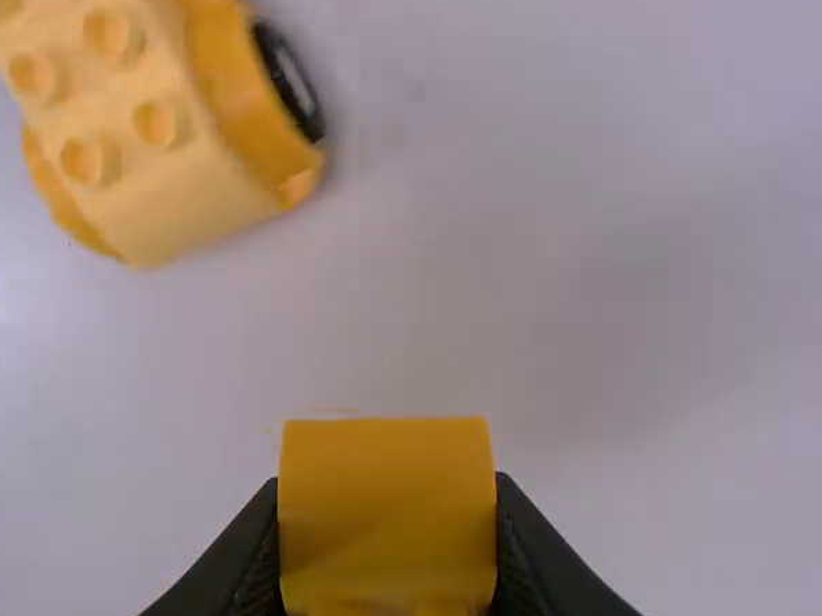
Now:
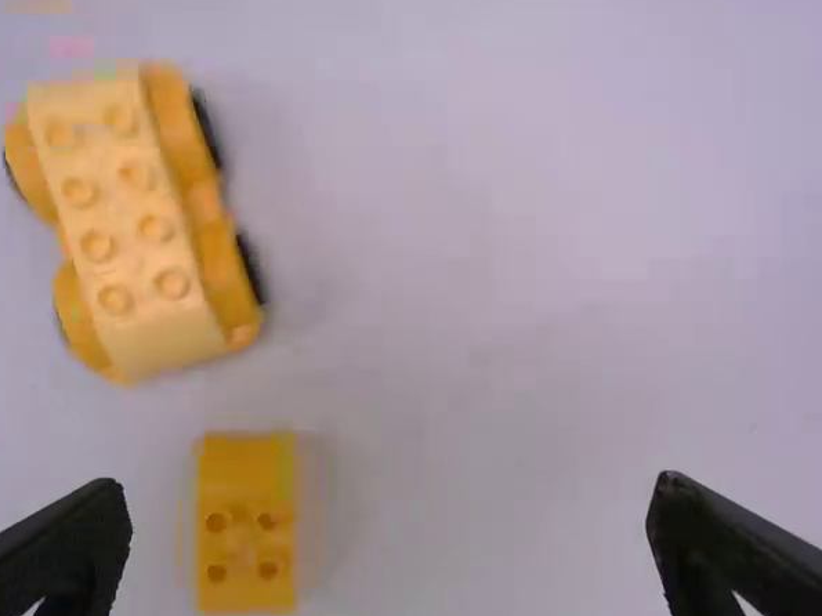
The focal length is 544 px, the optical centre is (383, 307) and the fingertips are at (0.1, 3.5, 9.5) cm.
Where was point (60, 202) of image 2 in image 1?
out of view
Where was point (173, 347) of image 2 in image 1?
[189, 214]
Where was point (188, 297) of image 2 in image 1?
[191, 143]
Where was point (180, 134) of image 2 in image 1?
out of view
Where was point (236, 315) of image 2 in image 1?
[279, 160]
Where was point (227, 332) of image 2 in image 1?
[272, 188]
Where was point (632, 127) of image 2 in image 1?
out of view
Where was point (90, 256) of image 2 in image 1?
[34, 94]
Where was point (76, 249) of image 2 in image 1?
[11, 85]
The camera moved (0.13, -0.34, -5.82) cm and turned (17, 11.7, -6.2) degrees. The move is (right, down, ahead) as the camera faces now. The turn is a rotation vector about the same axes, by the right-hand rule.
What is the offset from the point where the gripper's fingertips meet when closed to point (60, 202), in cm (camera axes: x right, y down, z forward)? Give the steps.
Match in image 1: out of view, so can't triangulate
Estimated depth ≈ 14.8 cm
Right of the camera = (x - centre x) · depth / focal length = (60 - 383) · 14.8 / 544 = -8.8 cm
Down from the camera = (y - centre y) · depth / focal length = (202 - 307) · 14.8 / 544 = -2.9 cm
From the fingertips = (right, down, depth) - fingertips = (-8.8, -2.9, 14.8) - (0.1, 3.5, 9.5) = (-8.9, -6.4, 5.3) cm
Between the fingers? no
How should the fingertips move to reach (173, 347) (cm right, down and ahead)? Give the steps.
Match in image 1: (189, 214)
Lens distortion: small
Corrected for the turn = (189, 214) rotated by (-17, -11.7, 6.2) degrees = (59, 347)
Shift in x = 59 - 173 = -114 px
Pixels from centre = 59 - 383 = -324 px
Depth = (focal length · move right - pixels from centre · move ahead) / shift = (544 · 0.13 - (-324) · (-5.82)) / (-114) = (70.72 - 1885.68) / (-114) = -1814.96 / (-114) = 15.9 cm
Right of the camera = (x - centre x) · depth / focal length = (173 - 383) · 15.9 / 544 = -6.1 cm
Down from the camera = (y - centre y) · depth / focal length = (347 - 307) · 15.9 / 544 = 1.2 cm
From the fingertips = (right, down, depth) - fingertips = (-6.1, 1.2, 15.9) - (0.1, 3.5, 9.5) = (-6.2, -2.3, 6.4) cm
Between the fingers? no
